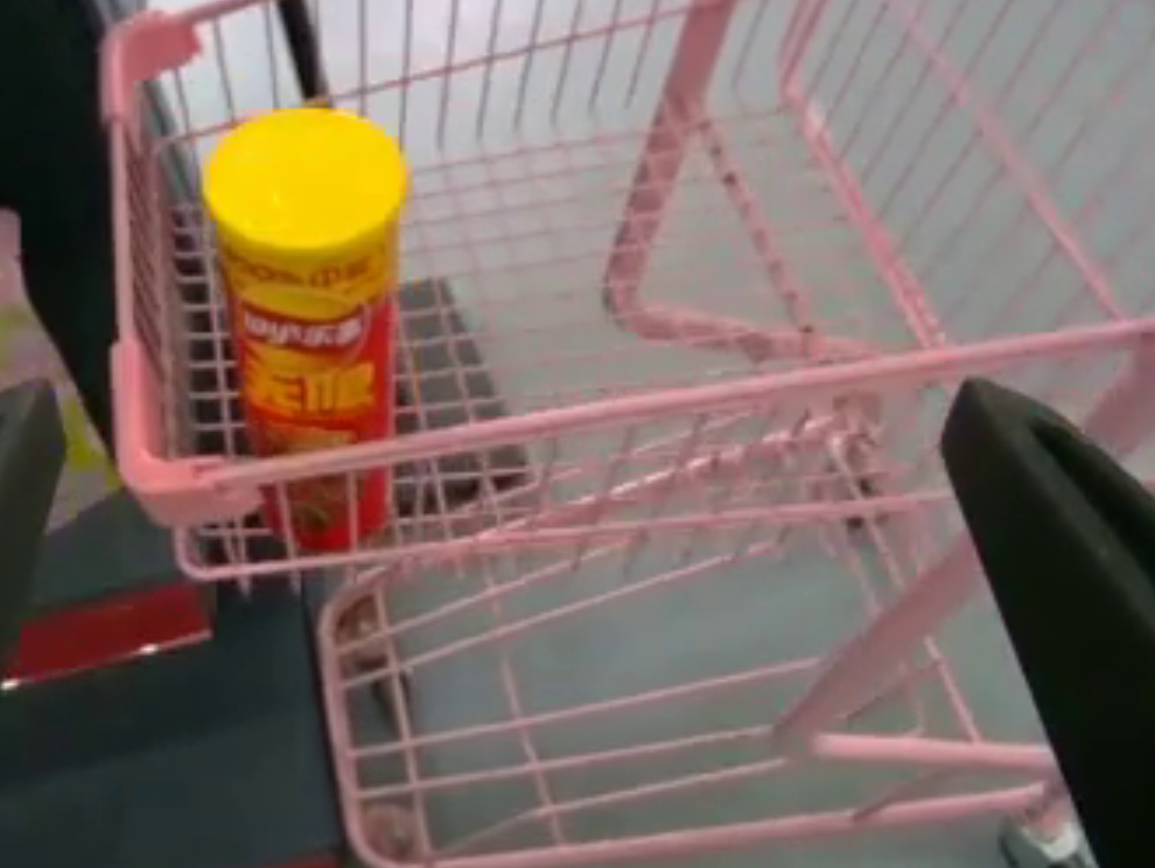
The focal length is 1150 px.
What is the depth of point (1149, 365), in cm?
39.5
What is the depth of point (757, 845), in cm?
103.6
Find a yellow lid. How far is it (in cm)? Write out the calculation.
Pixel: (309, 166)
Opposite edges: (210, 163), (399, 201)
Apparent span = sqrt((399 - 210)^2 + (201 - 163)^2) = 193 px
Physical span ≈ 6.7 cm
Distance = focal length * physical span / apparent span = 1150 * 6.7 / 193 = 39.9 cm
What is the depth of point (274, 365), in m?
0.427
